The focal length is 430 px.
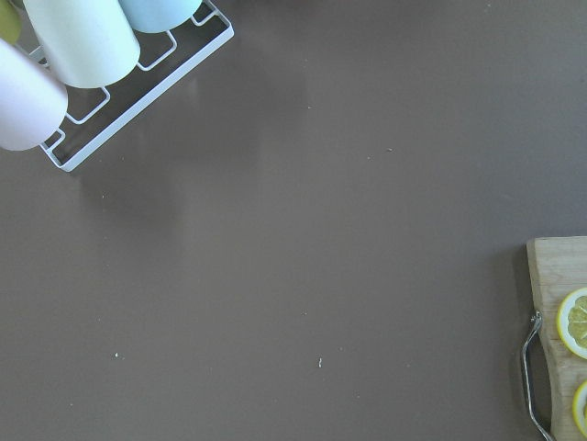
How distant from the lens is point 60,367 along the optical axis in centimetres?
39.1

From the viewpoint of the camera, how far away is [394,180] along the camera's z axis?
1.312 feet

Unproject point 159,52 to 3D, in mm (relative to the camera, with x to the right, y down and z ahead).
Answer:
(-139, -175, 438)

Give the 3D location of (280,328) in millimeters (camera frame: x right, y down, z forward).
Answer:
(-12, 94, 381)

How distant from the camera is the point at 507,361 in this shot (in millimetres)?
360

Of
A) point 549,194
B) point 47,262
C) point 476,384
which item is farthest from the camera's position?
point 47,262

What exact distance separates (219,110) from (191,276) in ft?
0.546

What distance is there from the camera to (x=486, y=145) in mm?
399

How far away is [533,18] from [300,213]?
30.3 cm

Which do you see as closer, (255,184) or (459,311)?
(459,311)

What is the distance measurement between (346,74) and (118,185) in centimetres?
25.1

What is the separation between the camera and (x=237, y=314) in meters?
0.387

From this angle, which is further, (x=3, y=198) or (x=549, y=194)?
(x=3, y=198)

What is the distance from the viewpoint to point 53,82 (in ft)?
1.110

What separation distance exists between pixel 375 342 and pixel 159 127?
294mm

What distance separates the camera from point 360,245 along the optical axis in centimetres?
39.0

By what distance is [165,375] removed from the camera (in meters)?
0.382

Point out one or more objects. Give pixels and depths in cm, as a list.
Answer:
- cup rack [147, 101]: 43.2 cm
